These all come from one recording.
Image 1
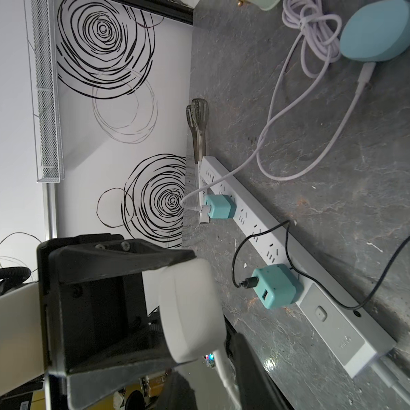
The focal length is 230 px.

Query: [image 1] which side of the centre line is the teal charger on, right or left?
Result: right
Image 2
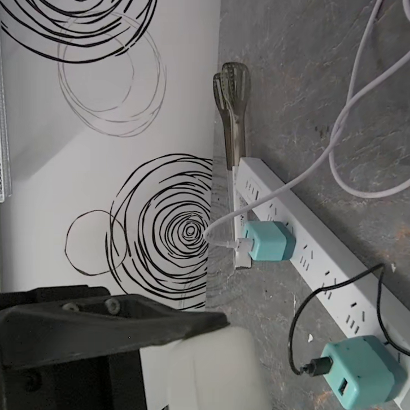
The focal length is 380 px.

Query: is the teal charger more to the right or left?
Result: right
